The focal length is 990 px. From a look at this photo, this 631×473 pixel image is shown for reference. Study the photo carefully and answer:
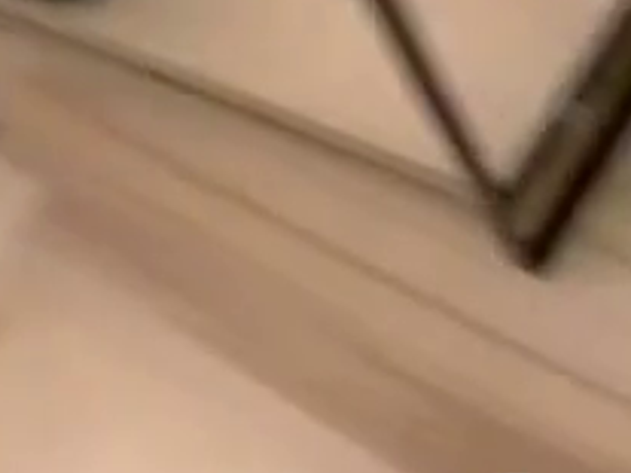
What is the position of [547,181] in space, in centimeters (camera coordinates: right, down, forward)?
(6.9, -1.7, 29.2)

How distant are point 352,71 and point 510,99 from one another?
0.190 ft

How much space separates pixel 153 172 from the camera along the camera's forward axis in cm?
40.4

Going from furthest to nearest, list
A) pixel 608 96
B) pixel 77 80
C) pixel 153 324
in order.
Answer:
pixel 77 80
pixel 153 324
pixel 608 96

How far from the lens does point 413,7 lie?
0.322 m

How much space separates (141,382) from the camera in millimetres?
354

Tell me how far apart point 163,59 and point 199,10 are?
2.3 centimetres

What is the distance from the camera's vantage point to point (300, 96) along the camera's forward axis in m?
0.326

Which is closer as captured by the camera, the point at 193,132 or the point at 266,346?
the point at 266,346

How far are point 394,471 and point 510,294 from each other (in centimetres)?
6.6

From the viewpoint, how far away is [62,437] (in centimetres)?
35.6

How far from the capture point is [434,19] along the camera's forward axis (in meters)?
0.314

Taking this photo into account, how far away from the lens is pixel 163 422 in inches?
13.45

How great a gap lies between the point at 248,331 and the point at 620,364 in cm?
12.9

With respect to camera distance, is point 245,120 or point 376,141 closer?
point 376,141

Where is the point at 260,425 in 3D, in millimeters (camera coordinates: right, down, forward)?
(-16, 61, 324)

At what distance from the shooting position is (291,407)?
0.322 m

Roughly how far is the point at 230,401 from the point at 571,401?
0.377ft

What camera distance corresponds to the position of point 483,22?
303mm

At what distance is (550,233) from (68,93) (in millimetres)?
230

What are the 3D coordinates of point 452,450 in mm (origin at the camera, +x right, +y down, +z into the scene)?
(41, 63, 289)

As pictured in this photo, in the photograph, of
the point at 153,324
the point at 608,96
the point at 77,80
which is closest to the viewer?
the point at 608,96
